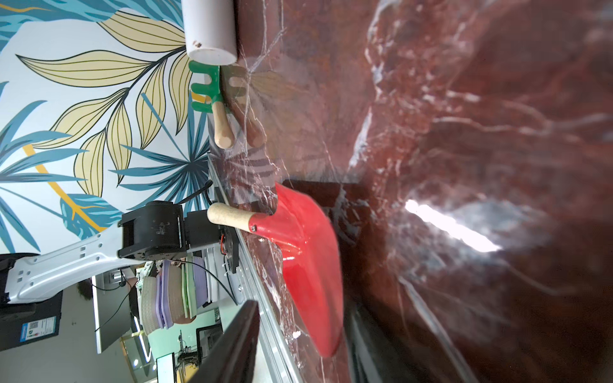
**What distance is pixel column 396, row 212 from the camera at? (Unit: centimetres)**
7 centimetres

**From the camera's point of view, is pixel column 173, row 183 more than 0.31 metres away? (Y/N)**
Y

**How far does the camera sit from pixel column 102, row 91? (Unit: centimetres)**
50 centimetres

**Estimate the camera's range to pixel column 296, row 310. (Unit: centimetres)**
16 centimetres

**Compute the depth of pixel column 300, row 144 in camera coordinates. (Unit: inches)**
5 inches

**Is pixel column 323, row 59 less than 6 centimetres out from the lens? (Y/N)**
N

